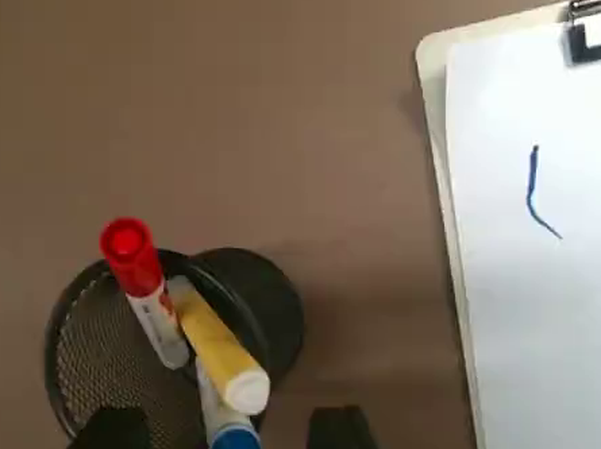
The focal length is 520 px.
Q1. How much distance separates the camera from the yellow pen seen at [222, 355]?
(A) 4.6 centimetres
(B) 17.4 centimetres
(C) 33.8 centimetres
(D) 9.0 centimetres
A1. (B) 17.4 centimetres

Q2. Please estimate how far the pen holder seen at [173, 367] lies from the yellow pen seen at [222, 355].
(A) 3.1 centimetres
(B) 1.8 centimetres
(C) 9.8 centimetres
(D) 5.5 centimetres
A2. (C) 9.8 centimetres

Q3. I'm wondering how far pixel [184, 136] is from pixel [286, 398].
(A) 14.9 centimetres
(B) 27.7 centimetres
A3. (A) 14.9 centimetres

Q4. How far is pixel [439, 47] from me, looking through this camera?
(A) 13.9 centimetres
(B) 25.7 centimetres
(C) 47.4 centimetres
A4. (B) 25.7 centimetres

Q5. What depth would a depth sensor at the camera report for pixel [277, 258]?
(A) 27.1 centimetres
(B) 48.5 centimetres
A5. (A) 27.1 centimetres

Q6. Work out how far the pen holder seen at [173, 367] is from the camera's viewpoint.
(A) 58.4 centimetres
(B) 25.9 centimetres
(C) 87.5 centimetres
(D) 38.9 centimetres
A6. (B) 25.9 centimetres

